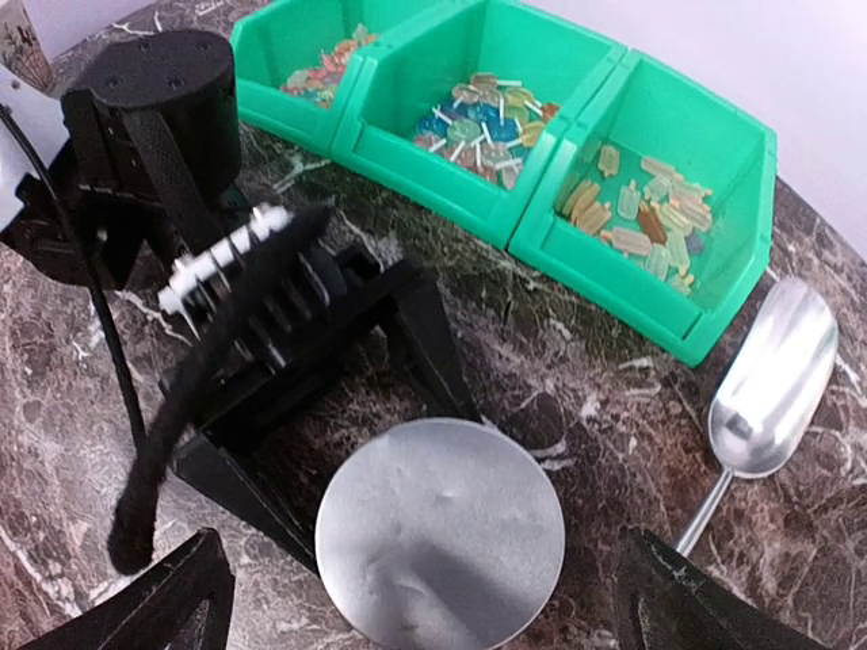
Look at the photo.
<question>Is the silver metal scoop seen at column 766, row 402 left or right of the gripper, and by how much? Roughly is fine.</question>
<answer>Right 184 mm.</answer>
<question>How much should the end effector move right or left, up or down, and forward or back to get to the green bin seen at column 654, row 114? Roughly is fine.</question>
<answer>Right 169 mm, then up 103 mm, then forward 262 mm.</answer>
<question>What's the range from the camera to the silver metal scoop seen at column 766, row 402? Roughly is fine.</question>
<answer>199 mm.</answer>
